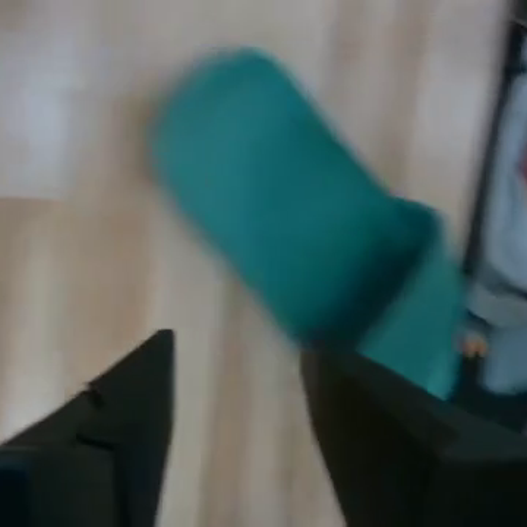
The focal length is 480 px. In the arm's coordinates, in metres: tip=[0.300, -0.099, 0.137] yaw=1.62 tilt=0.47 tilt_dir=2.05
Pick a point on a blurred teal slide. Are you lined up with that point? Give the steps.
Blurred teal slide: at (312, 251)
Going straight down, the gripper lands at: (105, 270)
Gap right in the picture: about 0.116 m
Gap up in the picture: about 0.003 m
Picture right, in the arm's axes = (cos(yaw), sin(yaw)) = (cos(1.62), sin(1.62)) = (-0.049, 0.999)
Picture up, in the arm's axes = (-sin(yaw), cos(yaw)) = (-0.999, -0.049)
Move = gap right * picture right + gap up * picture up = 0.116 * (-0.049, 0.999) + 0.003 * (-0.999, -0.049) = (-0.009, 0.116) m
Target = tip + move = (0.300, -0.099) + (-0.009, 0.116) = (0.291, 0.017) m
Distance to move = sqrt((-0.009)^2 + 0.116^2) = 0.116 m
Lined up (within 0.02 m)? 0.116 >= 0.02, so no
